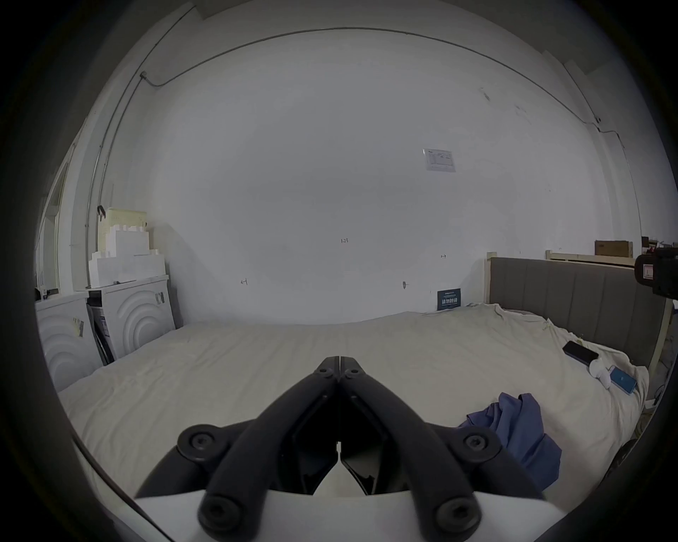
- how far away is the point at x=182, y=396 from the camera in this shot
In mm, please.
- 403 millimeters
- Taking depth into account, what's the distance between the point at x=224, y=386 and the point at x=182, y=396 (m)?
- 0.147 meters
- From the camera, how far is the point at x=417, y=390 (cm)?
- 46.0 centimeters
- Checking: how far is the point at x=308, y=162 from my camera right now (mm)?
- 1097 millimeters
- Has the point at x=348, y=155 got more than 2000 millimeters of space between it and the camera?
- nope
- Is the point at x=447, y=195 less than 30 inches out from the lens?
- nope
